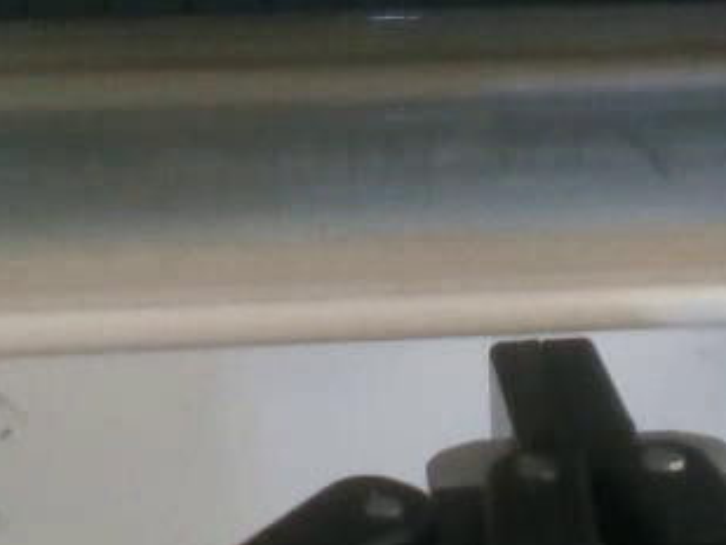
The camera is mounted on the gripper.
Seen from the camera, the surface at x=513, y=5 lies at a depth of 444 mm.
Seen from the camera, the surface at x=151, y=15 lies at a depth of 431 mm.
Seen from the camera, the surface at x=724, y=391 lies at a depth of 432 mm.
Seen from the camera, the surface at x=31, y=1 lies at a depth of 430 mm.
